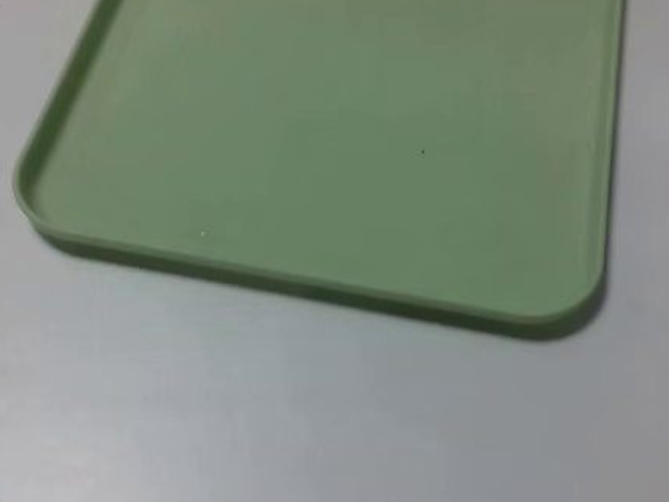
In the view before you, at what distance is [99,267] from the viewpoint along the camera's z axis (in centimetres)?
39.4

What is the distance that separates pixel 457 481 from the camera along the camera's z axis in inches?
13.48

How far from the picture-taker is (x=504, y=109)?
441mm

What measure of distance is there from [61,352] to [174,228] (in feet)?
0.230

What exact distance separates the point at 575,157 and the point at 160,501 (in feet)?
0.764

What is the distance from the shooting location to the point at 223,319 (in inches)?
14.97

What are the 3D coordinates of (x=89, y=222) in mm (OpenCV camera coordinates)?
(-105, -12, 404)

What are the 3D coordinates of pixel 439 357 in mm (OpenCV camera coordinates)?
(41, 42, 371)

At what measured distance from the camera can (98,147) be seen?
1.402 ft

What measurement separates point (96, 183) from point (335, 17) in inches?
5.84

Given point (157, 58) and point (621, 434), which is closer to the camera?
point (621, 434)

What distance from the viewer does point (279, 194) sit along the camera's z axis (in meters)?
0.412

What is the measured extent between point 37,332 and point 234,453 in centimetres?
9.6

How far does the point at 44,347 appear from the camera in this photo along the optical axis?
0.373m

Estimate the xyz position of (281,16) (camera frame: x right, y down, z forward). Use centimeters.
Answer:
(-2.7, -11.8, 47.5)

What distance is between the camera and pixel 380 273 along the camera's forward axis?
1.278 ft

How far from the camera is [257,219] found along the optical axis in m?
0.405

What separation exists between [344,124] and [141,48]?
110 millimetres

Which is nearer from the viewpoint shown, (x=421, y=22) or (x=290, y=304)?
(x=290, y=304)

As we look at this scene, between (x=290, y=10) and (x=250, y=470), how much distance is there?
0.792ft

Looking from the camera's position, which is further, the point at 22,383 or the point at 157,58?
the point at 157,58
